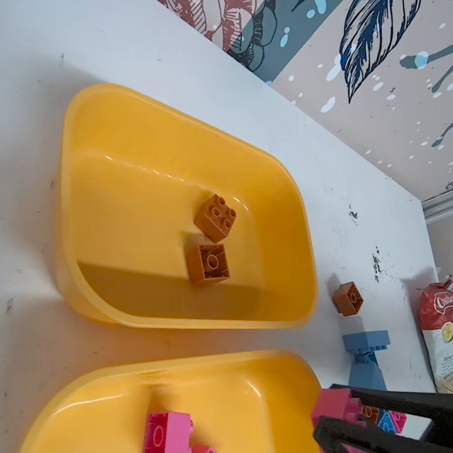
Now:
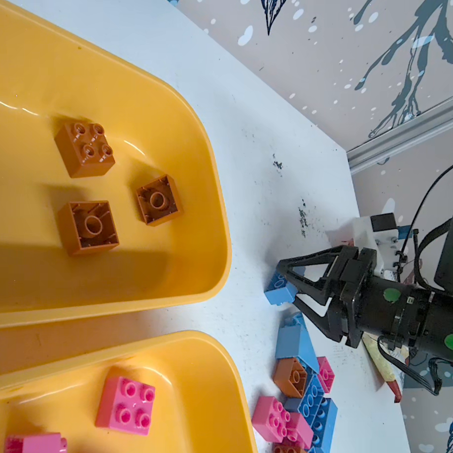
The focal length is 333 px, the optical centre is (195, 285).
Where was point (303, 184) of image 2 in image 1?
[377, 233]
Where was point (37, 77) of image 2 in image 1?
[183, 155]
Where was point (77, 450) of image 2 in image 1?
[192, 434]
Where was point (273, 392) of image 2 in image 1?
hidden
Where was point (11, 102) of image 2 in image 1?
[161, 171]
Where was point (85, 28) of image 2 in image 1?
[206, 112]
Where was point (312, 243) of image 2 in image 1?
[385, 288]
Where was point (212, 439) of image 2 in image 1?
[294, 448]
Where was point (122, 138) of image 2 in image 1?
[231, 195]
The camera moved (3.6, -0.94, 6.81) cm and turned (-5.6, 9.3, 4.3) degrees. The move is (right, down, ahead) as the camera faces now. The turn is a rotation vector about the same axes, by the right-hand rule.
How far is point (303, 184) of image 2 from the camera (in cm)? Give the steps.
In image 1: (377, 233)
Lens distortion: small, but non-square pixels can throw off triangulation
Depth: about 56.6 cm
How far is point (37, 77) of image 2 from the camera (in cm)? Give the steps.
In image 1: (183, 155)
Lens distortion: small, but non-square pixels can throw off triangulation
Depth: about 21.9 cm
